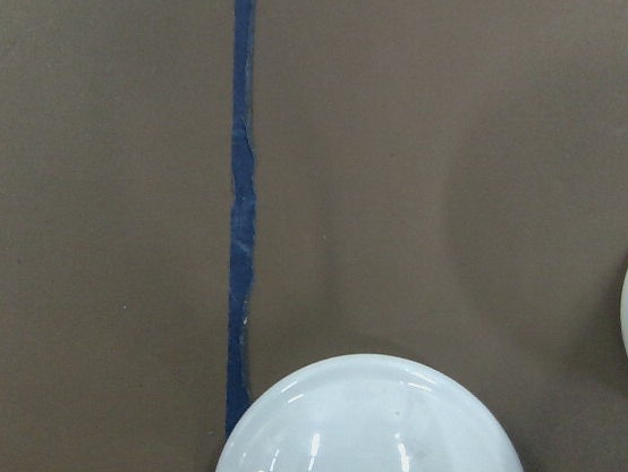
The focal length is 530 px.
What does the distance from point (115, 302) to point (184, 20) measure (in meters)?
0.11

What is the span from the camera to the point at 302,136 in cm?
20.2

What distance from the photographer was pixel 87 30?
210mm

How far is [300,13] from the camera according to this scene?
205 mm

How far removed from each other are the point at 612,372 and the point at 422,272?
0.255 feet

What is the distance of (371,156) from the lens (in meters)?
0.20

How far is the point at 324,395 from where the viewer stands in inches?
7.15

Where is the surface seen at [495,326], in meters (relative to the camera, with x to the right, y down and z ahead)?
(0.067, 0.033, 0.193)

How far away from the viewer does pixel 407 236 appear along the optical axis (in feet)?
0.65

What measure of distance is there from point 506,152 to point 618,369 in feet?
0.29

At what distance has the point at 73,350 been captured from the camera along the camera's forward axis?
0.20m

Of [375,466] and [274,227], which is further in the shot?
[274,227]

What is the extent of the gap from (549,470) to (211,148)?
0.568 ft

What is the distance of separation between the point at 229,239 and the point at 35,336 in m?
0.08

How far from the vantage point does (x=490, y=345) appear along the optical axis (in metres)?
0.19

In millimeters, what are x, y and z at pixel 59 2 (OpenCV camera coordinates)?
(-101, -93, 212)

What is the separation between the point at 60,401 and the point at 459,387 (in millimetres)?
149

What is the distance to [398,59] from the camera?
0.20 metres

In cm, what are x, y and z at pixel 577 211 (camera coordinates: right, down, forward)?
(9.8, -0.9, 19.4)

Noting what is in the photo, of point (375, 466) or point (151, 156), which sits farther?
point (151, 156)
